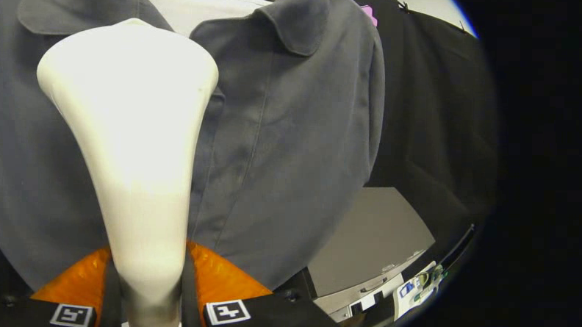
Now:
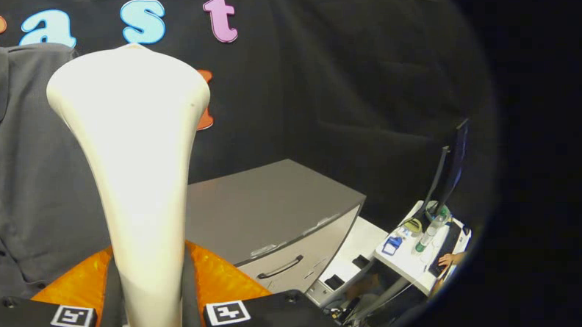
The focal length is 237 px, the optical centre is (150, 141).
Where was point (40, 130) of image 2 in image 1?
[346, 104]
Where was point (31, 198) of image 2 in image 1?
[292, 193]
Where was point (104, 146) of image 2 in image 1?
moved
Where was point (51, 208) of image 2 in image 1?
[301, 207]
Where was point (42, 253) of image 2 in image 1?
[242, 261]
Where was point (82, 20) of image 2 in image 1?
out of view
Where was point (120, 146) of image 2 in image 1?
moved
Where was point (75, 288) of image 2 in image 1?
on the gripper
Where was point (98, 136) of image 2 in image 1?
moved
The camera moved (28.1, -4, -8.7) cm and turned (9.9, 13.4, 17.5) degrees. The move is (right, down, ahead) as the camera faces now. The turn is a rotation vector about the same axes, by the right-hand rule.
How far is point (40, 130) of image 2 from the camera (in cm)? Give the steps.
Same point in image 1: (346, 104)
Lens distortion: too large to triangulate
Depth by eye ≈ 30.1 cm
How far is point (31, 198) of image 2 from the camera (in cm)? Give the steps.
Same point in image 1: (292, 193)
Lens distortion: too large to triangulate
Depth by eye ≈ 30.4 cm
